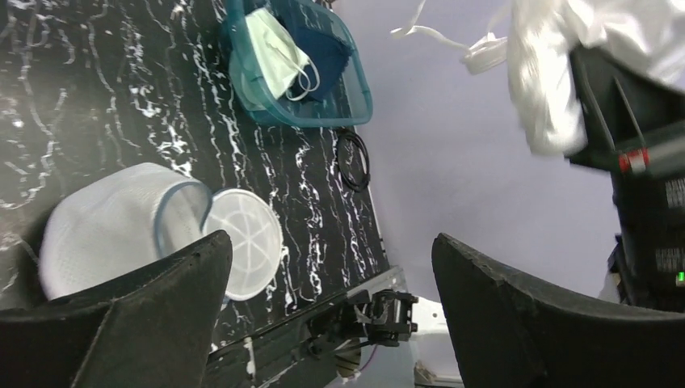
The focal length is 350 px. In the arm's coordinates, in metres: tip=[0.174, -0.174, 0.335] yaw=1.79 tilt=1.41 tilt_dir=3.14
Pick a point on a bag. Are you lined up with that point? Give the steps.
Bag: pixel (633, 27)
Where the gripper would land if lowered straight down: (51, 296)
Error right in the picture ≈ 0.137 m
Error up in the picture ≈ 0.156 m
Picture right, in the arm's axes = (cos(yaw), sin(yaw)) = (cos(1.79), sin(1.79)) = (-0.217, 0.976)
Picture up, in the arm's axes = (-sin(yaw), cos(yaw)) = (-0.976, -0.217)
Move = error right · picture right + error up · picture up = 0.137 · (-0.217, 0.976) + 0.156 · (-0.976, -0.217) = (-0.182, 0.100) m
Target = tip + move = (0.174, -0.174) + (-0.182, 0.100) = (-0.008, -0.074) m
Distance to move = √((-0.182)² + 0.100²) = 0.208 m
Lined up (within 0.02 m)? 0.208 ≥ 0.02, so no
